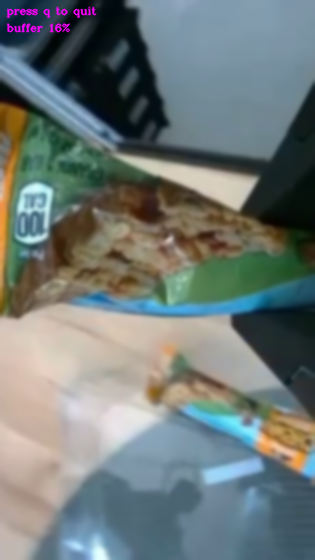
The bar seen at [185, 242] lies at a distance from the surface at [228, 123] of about 162.3 cm.
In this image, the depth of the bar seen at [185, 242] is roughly 8.2 cm.
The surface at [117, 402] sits 31.2 cm from the camera.
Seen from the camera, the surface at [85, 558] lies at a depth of 26.2 cm.
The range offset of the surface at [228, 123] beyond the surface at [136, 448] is 129.7 cm.
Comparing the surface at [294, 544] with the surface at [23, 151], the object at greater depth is the surface at [294, 544].
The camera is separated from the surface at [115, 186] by 8.0 cm.
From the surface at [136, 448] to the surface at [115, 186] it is 24.8 cm.
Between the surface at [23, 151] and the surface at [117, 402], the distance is 26.0 cm.
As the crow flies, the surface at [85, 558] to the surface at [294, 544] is 13.1 cm.
